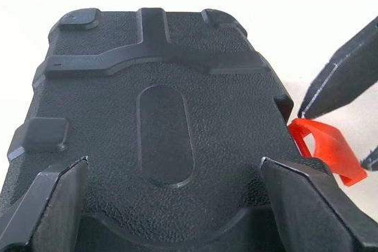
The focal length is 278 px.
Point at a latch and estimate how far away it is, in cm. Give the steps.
Location: (325, 148)
Endpoints: (292, 121), (367, 175)
Size in pixels = √((367 - 292)² + (175 - 121)²) = 92 px
Physical size ≈ 3.8 cm
Depth = focal length · physical size / size in pixels = 278 · 3.8 / 92 = 11.5 cm
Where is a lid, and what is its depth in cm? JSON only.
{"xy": [165, 123], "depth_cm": 11.8}
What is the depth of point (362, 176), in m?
0.116
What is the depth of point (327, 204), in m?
0.065
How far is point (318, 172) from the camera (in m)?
0.076
